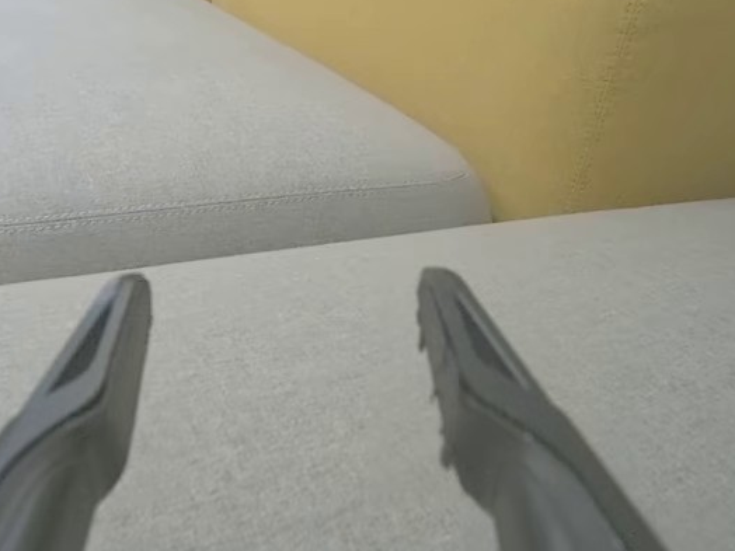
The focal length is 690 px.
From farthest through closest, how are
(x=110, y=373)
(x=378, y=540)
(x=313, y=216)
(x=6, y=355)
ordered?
(x=313, y=216), (x=6, y=355), (x=378, y=540), (x=110, y=373)

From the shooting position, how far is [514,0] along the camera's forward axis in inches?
26.93

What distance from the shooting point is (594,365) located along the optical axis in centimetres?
32.1

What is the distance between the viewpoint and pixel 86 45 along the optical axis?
2.534 ft

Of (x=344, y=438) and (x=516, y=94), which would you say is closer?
(x=344, y=438)

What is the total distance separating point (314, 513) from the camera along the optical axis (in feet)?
0.74

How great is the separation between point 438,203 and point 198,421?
432 millimetres

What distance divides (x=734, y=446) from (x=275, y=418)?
178 millimetres

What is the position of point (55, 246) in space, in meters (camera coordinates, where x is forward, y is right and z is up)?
(0.475, -0.227, 0.021)

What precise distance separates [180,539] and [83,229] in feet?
1.10

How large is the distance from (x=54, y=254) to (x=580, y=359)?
358 mm

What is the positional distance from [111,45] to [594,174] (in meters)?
0.56

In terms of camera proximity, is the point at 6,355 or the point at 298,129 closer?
the point at 6,355

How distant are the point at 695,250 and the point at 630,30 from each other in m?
0.24

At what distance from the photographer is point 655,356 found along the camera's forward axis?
0.33 metres

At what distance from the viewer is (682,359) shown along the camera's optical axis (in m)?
0.34

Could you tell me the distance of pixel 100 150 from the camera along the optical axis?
53.6 cm

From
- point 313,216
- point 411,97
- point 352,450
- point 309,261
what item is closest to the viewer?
point 352,450

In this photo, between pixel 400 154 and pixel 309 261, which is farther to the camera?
pixel 400 154

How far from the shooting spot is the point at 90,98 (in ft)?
2.00

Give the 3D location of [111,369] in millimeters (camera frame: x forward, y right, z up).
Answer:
(82, -31, -12)

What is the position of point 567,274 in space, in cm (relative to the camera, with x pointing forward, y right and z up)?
(40.7, 11.2, 0.1)

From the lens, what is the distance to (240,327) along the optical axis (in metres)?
0.32
